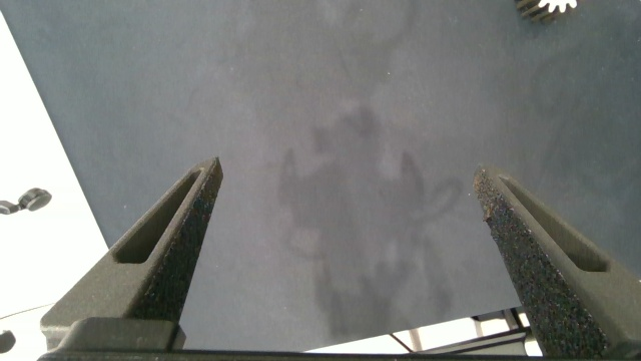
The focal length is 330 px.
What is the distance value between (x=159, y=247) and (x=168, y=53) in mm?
266

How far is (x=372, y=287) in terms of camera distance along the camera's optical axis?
0.32 m

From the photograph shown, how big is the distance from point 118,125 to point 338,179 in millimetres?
214

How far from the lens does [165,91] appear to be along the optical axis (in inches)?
11.71

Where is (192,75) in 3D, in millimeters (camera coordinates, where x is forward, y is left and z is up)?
(293, 116, 95)

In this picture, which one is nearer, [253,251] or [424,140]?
[424,140]

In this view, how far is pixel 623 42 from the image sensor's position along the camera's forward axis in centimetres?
26.6

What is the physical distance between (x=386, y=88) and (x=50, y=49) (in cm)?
30.9

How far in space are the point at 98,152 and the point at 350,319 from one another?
0.30 meters

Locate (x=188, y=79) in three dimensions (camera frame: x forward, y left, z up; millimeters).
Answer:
(294, 120, 91)

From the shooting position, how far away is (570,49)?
27.0cm

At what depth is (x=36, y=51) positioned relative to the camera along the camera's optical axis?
0.30 metres

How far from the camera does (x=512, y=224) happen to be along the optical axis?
98 millimetres

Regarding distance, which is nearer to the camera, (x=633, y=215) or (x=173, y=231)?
(x=173, y=231)

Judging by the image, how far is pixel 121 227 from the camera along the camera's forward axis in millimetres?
326

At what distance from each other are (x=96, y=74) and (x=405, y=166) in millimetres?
297

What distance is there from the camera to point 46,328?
0.203 ft

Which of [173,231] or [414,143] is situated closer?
[173,231]

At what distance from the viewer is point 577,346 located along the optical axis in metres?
0.07

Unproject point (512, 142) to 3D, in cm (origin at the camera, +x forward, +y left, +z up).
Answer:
(28.8, -17.1, 3.3)

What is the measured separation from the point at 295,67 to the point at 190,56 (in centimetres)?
9.6
